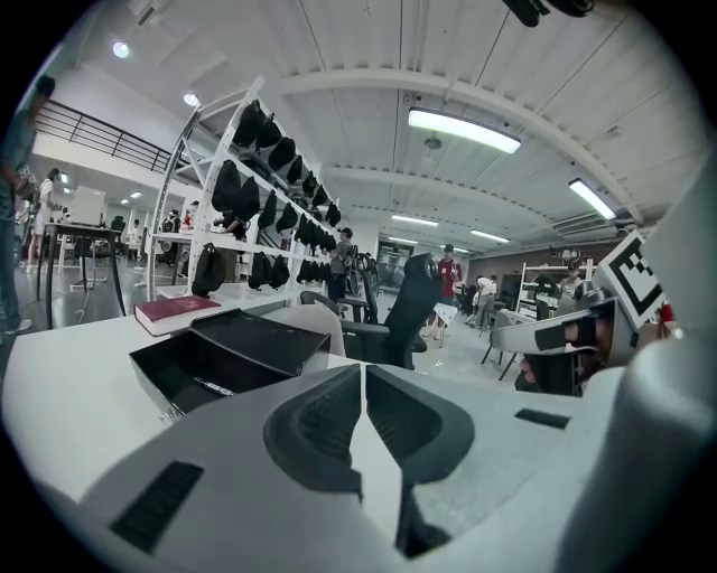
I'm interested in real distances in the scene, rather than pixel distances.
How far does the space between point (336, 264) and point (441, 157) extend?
2.337 metres

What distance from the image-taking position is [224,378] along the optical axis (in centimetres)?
21.6

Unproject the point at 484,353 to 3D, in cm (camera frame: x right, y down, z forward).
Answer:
(198.5, 112.8, 226.7)

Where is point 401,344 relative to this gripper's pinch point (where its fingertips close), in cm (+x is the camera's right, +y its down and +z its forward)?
(21.1, 27.9, 77.0)

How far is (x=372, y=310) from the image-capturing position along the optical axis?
131.3 centimetres

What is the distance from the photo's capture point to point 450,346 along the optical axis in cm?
246.2

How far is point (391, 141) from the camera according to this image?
1.998m

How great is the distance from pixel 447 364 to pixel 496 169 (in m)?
2.994

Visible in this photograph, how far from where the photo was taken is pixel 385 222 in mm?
4210

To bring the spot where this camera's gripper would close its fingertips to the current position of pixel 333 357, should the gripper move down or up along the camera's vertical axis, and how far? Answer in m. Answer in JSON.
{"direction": "down", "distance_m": 0.123}

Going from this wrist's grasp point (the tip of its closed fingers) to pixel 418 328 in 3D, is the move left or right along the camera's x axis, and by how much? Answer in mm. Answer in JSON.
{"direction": "right", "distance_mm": 290}

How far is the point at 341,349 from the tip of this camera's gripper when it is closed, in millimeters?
540

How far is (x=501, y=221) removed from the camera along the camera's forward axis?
3450mm

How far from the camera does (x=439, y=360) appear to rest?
1.936 meters

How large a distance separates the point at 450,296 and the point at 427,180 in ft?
7.033

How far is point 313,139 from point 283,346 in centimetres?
291.2

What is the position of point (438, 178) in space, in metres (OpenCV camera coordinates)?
(1.426, -1.952, 2.680)

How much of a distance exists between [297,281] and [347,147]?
2.292 meters

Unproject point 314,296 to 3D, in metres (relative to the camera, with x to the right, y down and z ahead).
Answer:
(-0.499, 0.132, 1.741)

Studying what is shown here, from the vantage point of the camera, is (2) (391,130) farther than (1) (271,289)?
Yes

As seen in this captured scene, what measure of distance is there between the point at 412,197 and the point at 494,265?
3.242m

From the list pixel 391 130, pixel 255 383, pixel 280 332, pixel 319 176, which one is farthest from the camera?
pixel 319 176

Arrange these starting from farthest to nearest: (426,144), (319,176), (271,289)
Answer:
(319,176)
(426,144)
(271,289)

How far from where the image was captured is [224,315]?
30.5 cm

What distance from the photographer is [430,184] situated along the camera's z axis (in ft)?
9.045

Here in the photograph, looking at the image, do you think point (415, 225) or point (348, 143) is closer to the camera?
point (348, 143)

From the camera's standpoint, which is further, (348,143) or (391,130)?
(348,143)
